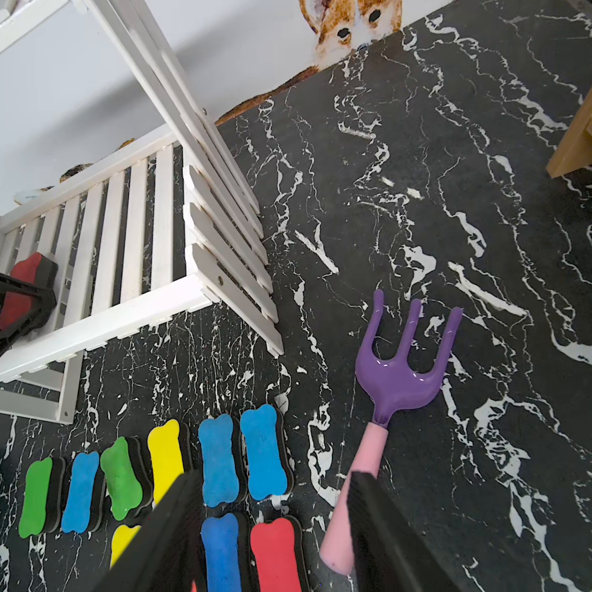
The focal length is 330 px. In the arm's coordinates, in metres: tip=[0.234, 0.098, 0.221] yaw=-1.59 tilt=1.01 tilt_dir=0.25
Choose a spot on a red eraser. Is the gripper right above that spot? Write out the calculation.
Red eraser: pixel (275, 539)
Where the gripper would land: (378, 491)
Offset right in the picture ≈ -0.080 m
Offset up in the picture ≈ -0.032 m
Picture right, in the arm's axes = (cos(yaw), sin(yaw)) = (cos(-1.59), sin(-1.59)) = (-0.019, -1.000)
Picture up, in the arm's axes = (-sin(yaw), cos(yaw)) = (1.000, -0.019)
Move = offset right × picture right + offset up × picture up = -0.080 × (-0.019, -1.000) + (-0.032) × (1.000, -0.019) = (-0.030, 0.081) m
Target = tip + move = (0.234, 0.098) + (-0.030, 0.081) = (0.204, 0.179) m
Distance to move = √((-0.030)² + 0.081²) = 0.086 m
Lined up (within 0.02 m)? 0.086 ≥ 0.02, so no
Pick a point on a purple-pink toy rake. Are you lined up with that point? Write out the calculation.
Purple-pink toy rake: pixel (399, 389)
Where the gripper would land: (378, 491)
Offset right in the picture ≈ 0.030 m
Offset up in the picture ≈ 0.072 m
Picture right, in the arm's axes = (cos(yaw), sin(yaw)) = (cos(-1.59), sin(-1.59)) = (-0.019, -1.000)
Picture up, in the arm's axes = (-sin(yaw), cos(yaw)) = (1.000, -0.019)
Move = offset right × picture right + offset up × picture up = 0.030 × (-0.019, -1.000) + 0.072 × (1.000, -0.019) = (0.071, -0.031) m
Target = tip + move = (0.234, 0.098) + (0.071, -0.031) = (0.305, 0.067) m
Distance to move = √(0.071² + (-0.031)²) = 0.077 m
Lined up (within 0.02 m)? 0.077 ≥ 0.02, so no
